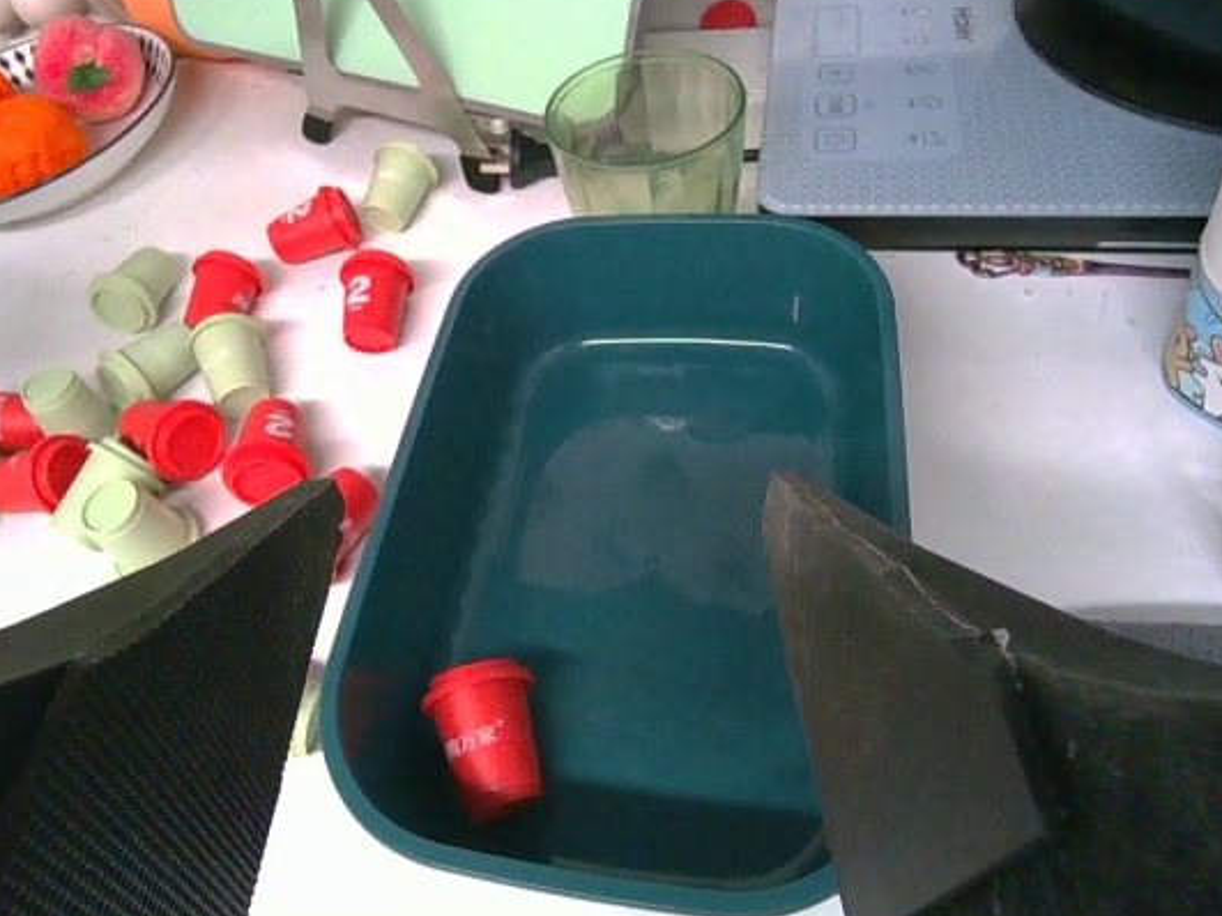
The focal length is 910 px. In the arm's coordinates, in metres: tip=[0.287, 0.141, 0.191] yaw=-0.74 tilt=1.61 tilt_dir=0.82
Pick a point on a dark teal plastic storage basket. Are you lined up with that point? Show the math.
Dark teal plastic storage basket: pixel (629, 367)
Going straight down, the gripper lands at: (653, 832)
Error right in the image ≈ 0.004 m
Error up in the image ≈ 0.187 m
Image right, in the arm's axes = (cos(yaw), sin(yaw)) = (cos(-0.74), sin(-0.74)) = (0.738, -0.674)
Image up, in the arm's axes = (-sin(yaw), cos(yaw)) = (0.674, 0.738)
Move = error right * image right + error up * image up = 0.004 * (0.738, -0.674) + 0.187 * (0.674, 0.738) = (0.129, 0.135) m
New position = tip + move = (0.287, 0.141) + (0.129, 0.135) = (0.416, 0.276) m
Length of the move = sqrt(0.129^2 + 0.135^2) = 0.187 m
Lined up (within 0.02 m)? 0.187 >= 0.02, so no
